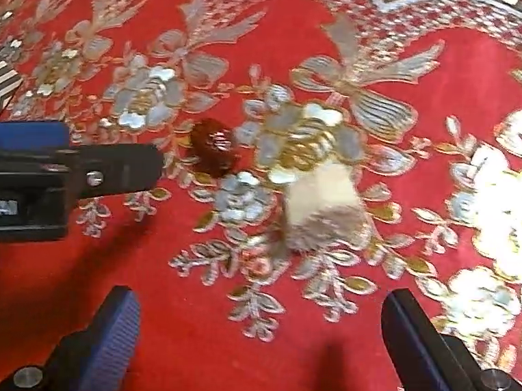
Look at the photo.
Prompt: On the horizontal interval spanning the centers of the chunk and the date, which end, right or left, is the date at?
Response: left

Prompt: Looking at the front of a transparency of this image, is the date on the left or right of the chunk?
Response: left

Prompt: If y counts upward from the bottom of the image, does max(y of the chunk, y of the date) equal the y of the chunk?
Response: no

